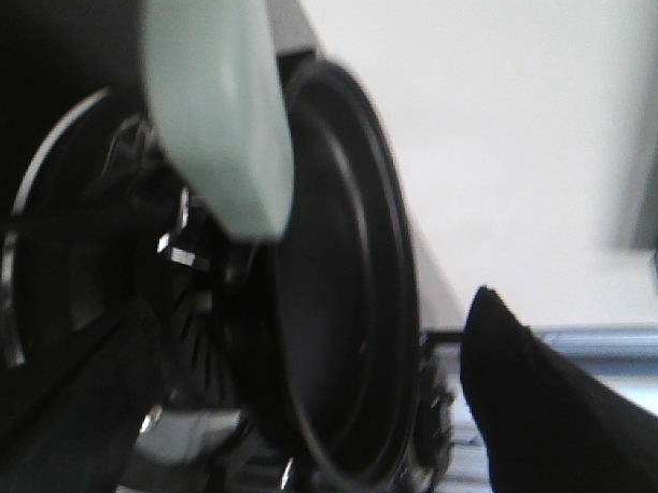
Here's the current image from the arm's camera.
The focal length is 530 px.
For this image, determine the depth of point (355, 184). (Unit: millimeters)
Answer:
265
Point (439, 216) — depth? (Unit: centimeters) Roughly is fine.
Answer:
74
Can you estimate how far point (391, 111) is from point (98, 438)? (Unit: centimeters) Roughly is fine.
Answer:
49
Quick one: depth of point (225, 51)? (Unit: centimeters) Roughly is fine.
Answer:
7
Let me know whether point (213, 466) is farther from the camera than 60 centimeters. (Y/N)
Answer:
N
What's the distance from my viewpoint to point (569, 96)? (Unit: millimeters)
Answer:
487
